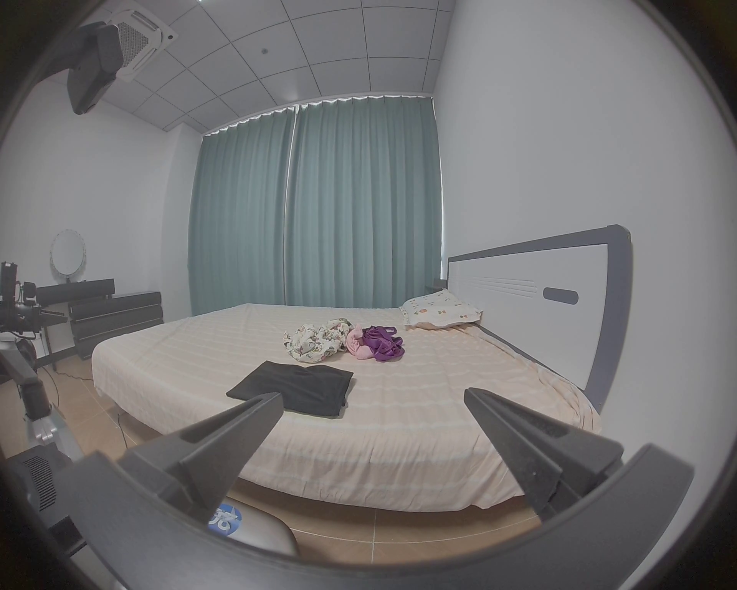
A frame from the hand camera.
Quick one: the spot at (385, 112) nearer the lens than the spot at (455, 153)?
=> no
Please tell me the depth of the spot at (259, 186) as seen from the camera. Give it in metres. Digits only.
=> 2.03
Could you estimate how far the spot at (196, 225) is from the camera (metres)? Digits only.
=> 2.14
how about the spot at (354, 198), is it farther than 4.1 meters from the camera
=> no
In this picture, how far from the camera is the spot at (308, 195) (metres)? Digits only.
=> 2.01
